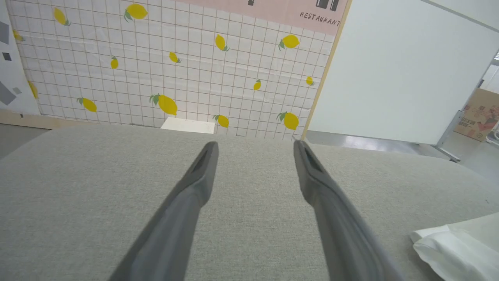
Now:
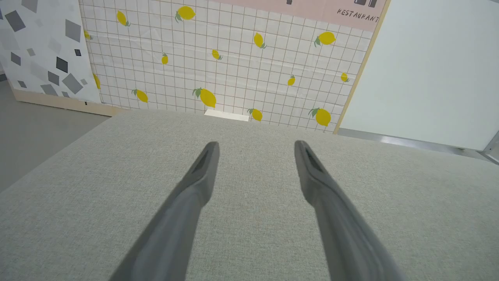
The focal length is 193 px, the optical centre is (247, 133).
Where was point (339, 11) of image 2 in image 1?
[302, 14]
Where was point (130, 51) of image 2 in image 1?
[71, 54]
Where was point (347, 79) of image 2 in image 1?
[313, 83]
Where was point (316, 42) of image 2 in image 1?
[280, 45]
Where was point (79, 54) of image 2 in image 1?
[9, 59]
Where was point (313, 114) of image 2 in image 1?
[281, 119]
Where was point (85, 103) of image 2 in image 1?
[21, 115]
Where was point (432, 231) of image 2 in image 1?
[411, 253]
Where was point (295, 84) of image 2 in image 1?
[261, 89]
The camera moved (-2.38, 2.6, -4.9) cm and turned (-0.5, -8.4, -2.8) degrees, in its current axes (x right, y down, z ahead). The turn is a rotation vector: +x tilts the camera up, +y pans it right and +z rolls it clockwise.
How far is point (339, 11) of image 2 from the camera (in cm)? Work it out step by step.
Same point in image 1: (302, 14)
Lens distortion: small
Without the rotation = (302, 14) rotated by (0.5, 8.4, 2.8) degrees = (341, 8)
Parallax in y = 8 - 11 = -3 px, too small to triangulate
Depth ≈ 72.5 cm
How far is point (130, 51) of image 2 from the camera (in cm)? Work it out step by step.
Same point in image 1: (71, 54)
Lens distortion: too large to triangulate
Depth ≈ 84.6 cm
